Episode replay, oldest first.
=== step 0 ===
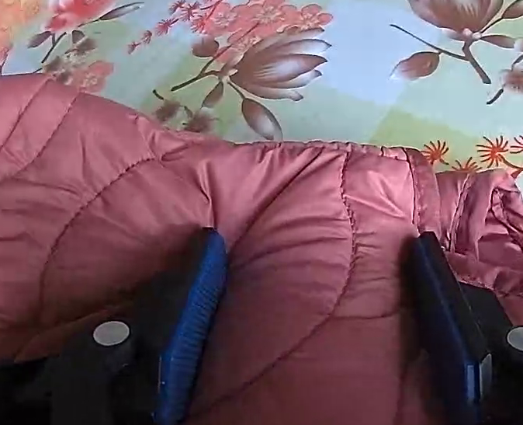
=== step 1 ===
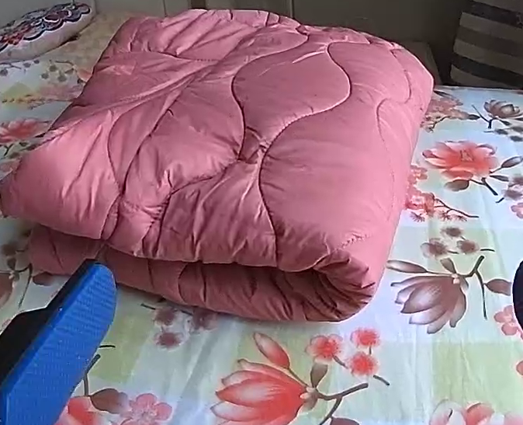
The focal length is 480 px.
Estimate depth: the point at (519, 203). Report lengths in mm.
358
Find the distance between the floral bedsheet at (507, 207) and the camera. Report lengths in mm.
354
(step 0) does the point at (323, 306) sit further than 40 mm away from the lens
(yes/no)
Yes
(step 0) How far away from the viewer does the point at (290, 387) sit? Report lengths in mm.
88
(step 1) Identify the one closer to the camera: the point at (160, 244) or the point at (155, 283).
point at (160, 244)
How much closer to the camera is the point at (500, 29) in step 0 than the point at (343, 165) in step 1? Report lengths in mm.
73
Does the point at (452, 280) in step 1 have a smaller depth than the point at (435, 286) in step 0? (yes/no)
No
